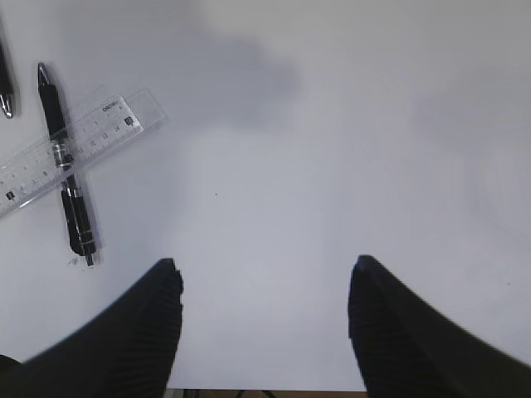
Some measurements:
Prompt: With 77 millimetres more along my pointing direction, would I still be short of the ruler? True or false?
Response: True

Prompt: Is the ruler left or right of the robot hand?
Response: Left

